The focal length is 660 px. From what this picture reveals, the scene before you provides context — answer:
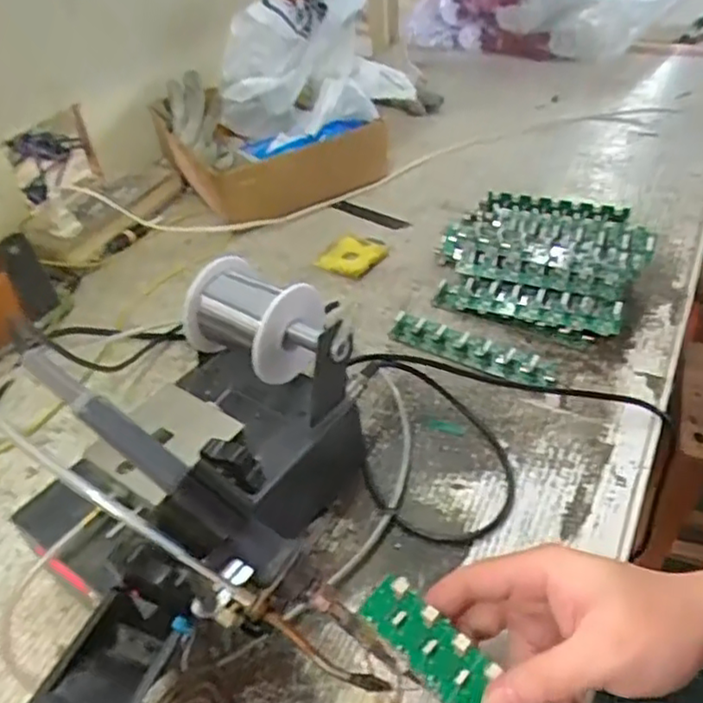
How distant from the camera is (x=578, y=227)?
0.579 m

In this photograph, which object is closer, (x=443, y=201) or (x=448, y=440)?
(x=448, y=440)

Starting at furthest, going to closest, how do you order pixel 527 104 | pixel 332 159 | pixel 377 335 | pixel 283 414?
pixel 527 104, pixel 332 159, pixel 377 335, pixel 283 414

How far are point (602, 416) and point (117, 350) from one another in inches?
15.73

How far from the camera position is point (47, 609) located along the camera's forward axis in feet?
1.317

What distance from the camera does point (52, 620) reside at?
396mm

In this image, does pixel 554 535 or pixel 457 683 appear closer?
pixel 457 683

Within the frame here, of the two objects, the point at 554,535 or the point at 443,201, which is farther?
the point at 443,201

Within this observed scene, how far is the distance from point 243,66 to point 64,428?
1.481 ft

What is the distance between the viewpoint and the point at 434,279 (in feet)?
2.004

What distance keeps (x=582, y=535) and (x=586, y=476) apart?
0.044m

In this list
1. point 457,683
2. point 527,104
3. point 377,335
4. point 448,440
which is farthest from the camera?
point 527,104

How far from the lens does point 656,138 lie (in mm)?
754

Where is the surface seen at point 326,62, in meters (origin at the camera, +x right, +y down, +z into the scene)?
(-0.028, -0.329, 0.751)

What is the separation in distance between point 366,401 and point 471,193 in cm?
31.4

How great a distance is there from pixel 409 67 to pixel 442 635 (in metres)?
0.752

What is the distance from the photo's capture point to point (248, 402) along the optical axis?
1.382ft

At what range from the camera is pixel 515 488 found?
0.442m

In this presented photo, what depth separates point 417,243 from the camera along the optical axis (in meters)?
0.655

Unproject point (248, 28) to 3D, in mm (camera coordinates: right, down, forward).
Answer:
(-111, -346, 708)

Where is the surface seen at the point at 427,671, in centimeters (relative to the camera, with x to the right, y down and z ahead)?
(3.7, 15.5, 31.9)

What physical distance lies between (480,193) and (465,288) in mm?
202

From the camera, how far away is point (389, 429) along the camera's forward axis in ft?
1.592
